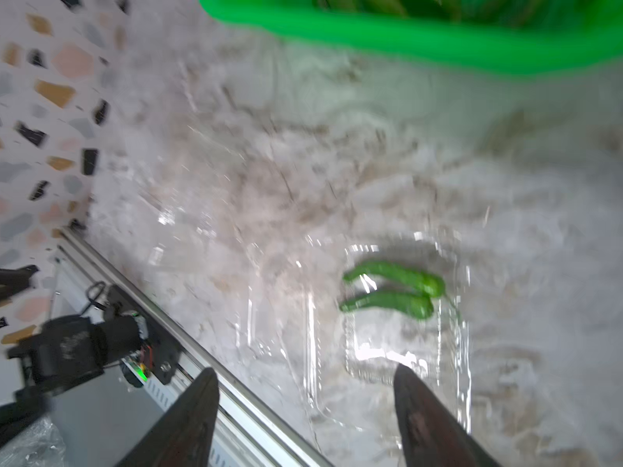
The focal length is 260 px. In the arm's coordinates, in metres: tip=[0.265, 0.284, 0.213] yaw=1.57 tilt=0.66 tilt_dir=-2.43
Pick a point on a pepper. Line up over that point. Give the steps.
Pepper: pixel (414, 305)
Where the gripper would land: (392, 290)
Offset right in the image ~ 0.023 m
Offset up in the image ~ -0.005 m
Image right, in the arm's axes = (cos(yaw), sin(yaw)) = (cos(1.57), sin(1.57)) = (0.001, 1.000)
Image up, in the arm's axes = (-sin(yaw), cos(yaw)) = (-1.000, 0.001)
Move = offset right * image right + offset up * image up = 0.023 * (0.001, 1.000) + (-0.005) * (-1.000, 0.001) = (0.005, 0.023) m
Target = tip + move = (0.265, 0.284) + (0.005, 0.023) = (0.270, 0.307) m
Distance to move = sqrt(0.005**2 + 0.023**2) = 0.024 m
Lined up to begin with (within 0.02 m)? 0.024 >= 0.02, so no
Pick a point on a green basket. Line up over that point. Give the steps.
Green basket: pixel (442, 43)
Where the gripper would land: (392, 290)
Offset right in the image ~ 0.044 m
Offset up in the image ~ 0.166 m
Image right, in the arm's axes = (cos(yaw), sin(yaw)) = (cos(1.57), sin(1.57)) = (0.001, 1.000)
Image up, in the arm's axes = (-sin(yaw), cos(yaw)) = (-1.000, 0.001)
Move = offset right * image right + offset up * image up = 0.044 * (0.001, 1.000) + 0.166 * (-1.000, 0.001) = (-0.166, 0.044) m
Target = tip + move = (0.265, 0.284) + (-0.166, 0.044) = (0.099, 0.328) m
Distance to move = sqrt((-0.166)**2 + 0.044**2) = 0.172 m
Lined up to begin with (within 0.02 m)? 0.172 >= 0.02, so no
